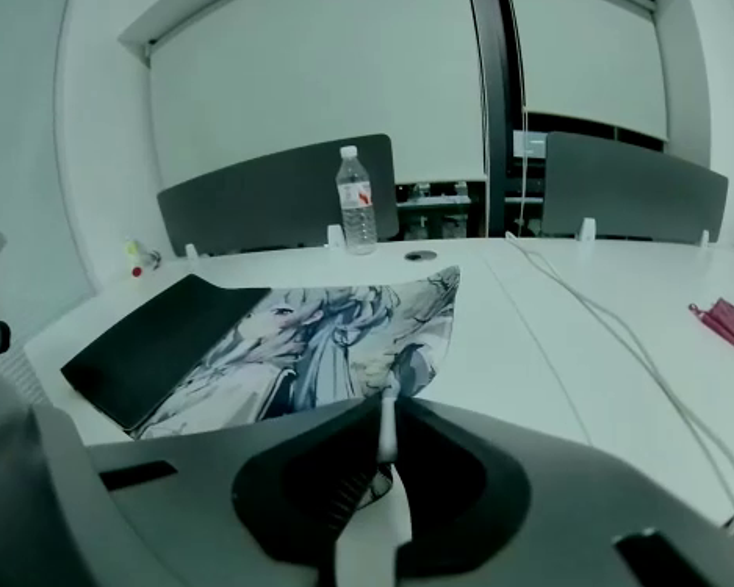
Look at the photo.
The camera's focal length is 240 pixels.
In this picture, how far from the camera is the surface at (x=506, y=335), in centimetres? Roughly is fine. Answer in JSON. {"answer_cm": 23}
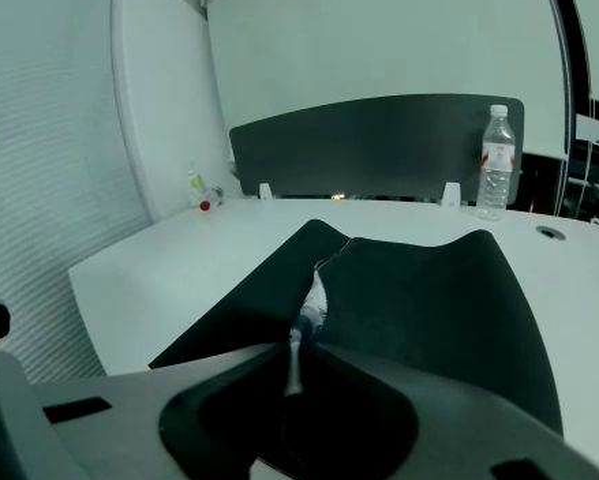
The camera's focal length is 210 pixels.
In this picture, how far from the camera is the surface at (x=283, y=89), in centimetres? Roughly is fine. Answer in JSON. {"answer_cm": 64}
